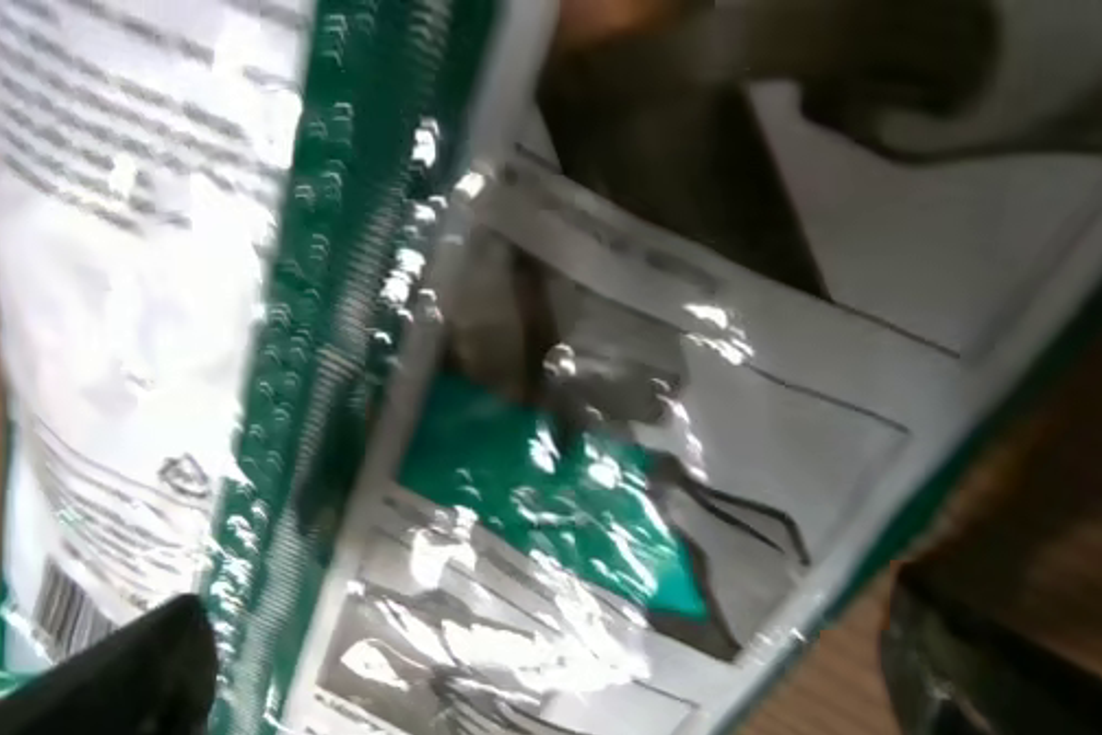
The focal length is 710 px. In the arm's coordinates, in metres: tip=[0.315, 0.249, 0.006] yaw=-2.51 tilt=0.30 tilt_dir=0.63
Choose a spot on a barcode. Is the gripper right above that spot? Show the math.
Barcode: pixel (71, 622)
Going straight down, the gripper lands at: (545, 620)
Error right in the image ~ -0.094 m
Error up in the image ~ -0.025 m
Image right, in the arm's axes = (cos(yaw), sin(yaw)) = (cos(-2.51), sin(-2.51)) = (-0.807, -0.590)
Image up, in the arm's axes = (-sin(yaw), cos(yaw)) = (0.590, -0.807)
Move = error right * image right + error up * image up = -0.094 * (-0.807, -0.590) + (-0.025) * (0.590, -0.807) = (0.061, 0.076) m
Target = tip + move = (0.315, 0.249) + (0.061, 0.076) = (0.376, 0.325) m
Distance to move = sqrt(0.061**2 + 0.076**2) = 0.097 m
Lined up (within 0.02 m)? 0.097 >= 0.02, so no
